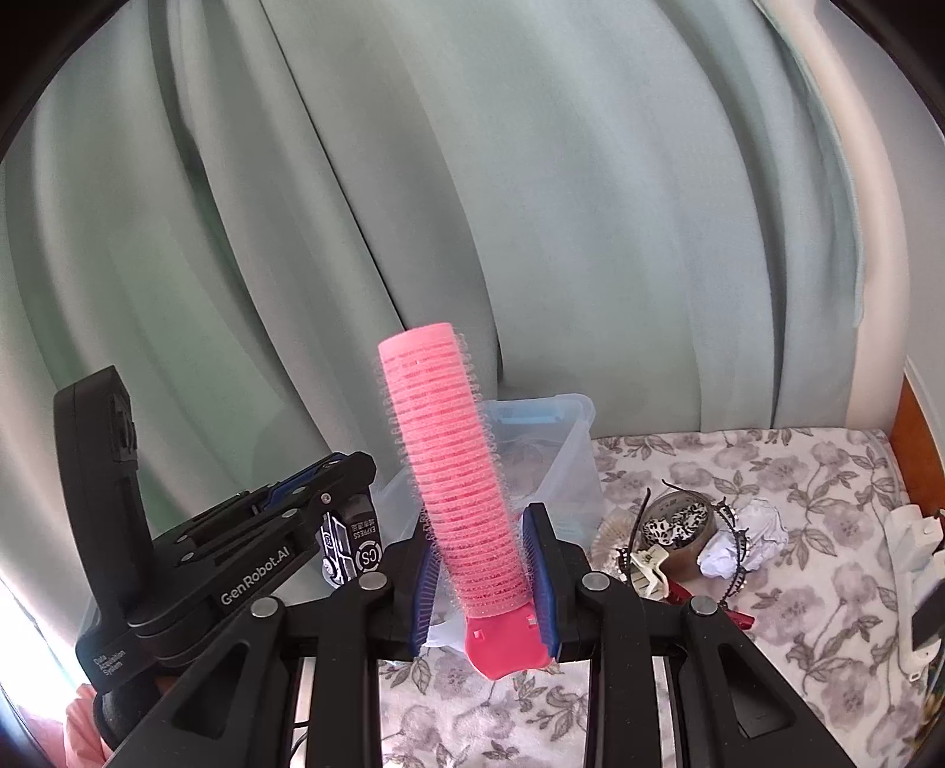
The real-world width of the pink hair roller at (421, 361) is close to 2.2 centimeters.
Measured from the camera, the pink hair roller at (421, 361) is 9.7 centimeters away.
